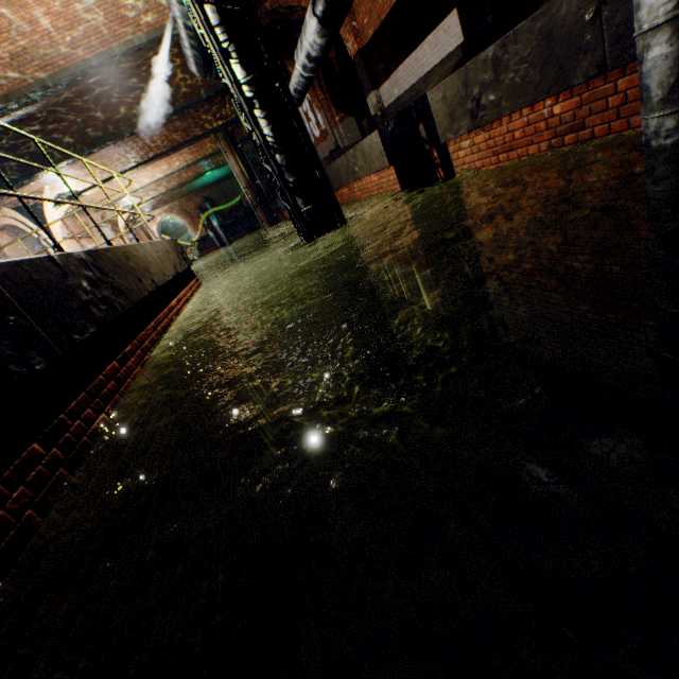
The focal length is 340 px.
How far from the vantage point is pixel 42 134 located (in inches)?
432

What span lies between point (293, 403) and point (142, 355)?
5.26 m

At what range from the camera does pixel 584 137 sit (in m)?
3.21

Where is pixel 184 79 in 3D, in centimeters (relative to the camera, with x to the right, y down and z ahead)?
(-542, -907, 1183)

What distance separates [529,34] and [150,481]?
199 inches

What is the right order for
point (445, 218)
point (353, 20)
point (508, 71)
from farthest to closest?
point (353, 20) > point (445, 218) > point (508, 71)

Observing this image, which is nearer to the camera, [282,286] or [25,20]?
[25,20]

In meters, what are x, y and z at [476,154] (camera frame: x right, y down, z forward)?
(1.85, -2.49, 4.57)

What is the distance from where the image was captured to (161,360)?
3.90 meters

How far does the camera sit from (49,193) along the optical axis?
1578 cm

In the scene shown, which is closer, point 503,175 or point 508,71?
point 508,71

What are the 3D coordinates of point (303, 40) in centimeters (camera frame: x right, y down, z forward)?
(-68, -575, 653)

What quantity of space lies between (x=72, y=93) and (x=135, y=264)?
9.30 metres

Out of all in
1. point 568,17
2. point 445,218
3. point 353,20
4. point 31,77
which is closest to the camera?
point 568,17

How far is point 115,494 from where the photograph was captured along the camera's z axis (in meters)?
2.19

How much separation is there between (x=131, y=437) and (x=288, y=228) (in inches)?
1086

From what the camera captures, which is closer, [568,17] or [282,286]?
[568,17]

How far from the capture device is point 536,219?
4211mm

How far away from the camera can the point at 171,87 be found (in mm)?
11898

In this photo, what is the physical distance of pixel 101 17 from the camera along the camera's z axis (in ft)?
24.4

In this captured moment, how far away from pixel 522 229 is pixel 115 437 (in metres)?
5.04

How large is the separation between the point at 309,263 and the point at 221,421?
20825mm

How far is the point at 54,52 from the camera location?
763 centimetres
